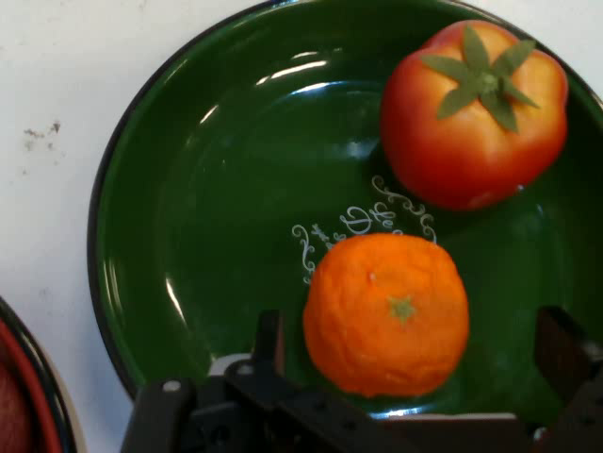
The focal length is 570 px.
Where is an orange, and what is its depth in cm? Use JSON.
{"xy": [385, 313], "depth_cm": 19.6}
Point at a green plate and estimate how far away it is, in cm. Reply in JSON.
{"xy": [217, 190], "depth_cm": 26.3}
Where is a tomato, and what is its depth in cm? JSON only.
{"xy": [474, 110], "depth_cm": 20.9}
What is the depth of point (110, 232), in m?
0.228
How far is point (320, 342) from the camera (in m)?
0.207
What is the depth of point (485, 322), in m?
0.243
